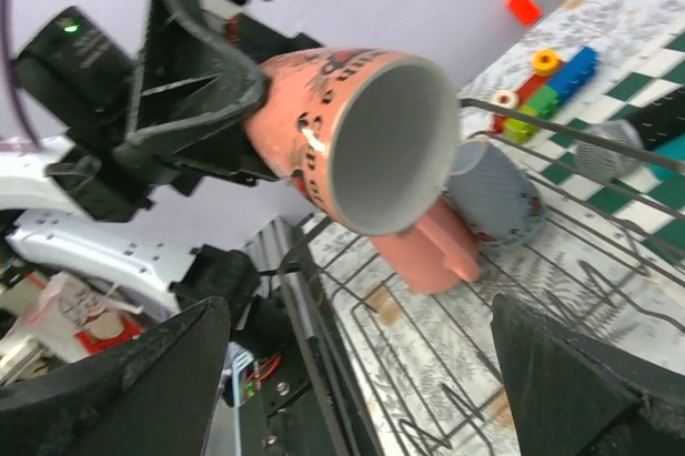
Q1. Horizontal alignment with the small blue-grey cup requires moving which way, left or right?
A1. right

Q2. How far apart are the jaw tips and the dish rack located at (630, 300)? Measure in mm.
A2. 283mm

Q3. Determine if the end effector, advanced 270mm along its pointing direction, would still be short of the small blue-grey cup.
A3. no

